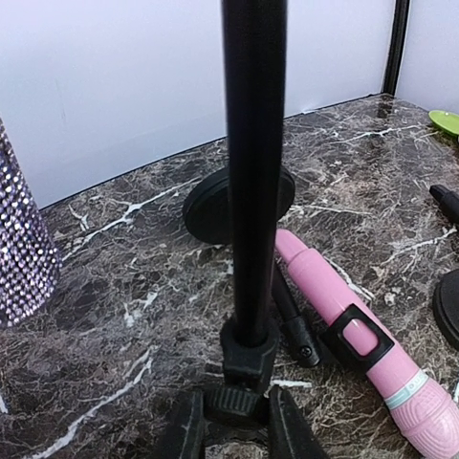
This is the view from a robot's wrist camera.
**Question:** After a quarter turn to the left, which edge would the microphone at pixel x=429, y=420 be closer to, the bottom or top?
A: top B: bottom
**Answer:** A

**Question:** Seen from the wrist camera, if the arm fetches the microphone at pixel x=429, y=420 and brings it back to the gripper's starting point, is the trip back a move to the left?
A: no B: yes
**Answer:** B

